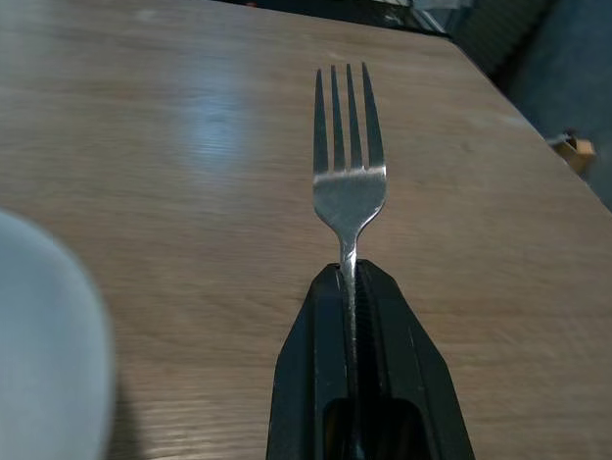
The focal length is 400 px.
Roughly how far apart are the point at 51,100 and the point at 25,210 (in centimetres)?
10.2

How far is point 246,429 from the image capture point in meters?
0.128

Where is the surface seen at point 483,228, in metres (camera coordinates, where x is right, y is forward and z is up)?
(0.101, 0.227, 0.001)

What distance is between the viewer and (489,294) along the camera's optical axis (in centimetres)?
18.9

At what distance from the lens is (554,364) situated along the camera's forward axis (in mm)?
167

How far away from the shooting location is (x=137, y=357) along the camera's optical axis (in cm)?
13.9

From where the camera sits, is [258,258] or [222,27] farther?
[222,27]

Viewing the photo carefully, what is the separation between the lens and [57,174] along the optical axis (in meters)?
0.198

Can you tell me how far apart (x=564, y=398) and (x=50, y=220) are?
23.0cm

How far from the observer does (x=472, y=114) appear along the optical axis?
342mm

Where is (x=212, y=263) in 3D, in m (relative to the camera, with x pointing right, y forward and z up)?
(-0.041, 0.173, -0.014)

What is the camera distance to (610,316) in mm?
193

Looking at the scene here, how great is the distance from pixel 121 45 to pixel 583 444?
379 millimetres

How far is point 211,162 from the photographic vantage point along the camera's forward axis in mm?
227

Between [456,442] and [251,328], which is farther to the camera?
[251,328]

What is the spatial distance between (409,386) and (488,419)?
4.01 inches

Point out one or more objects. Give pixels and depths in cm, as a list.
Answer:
- fork (347, 170): 12.9 cm
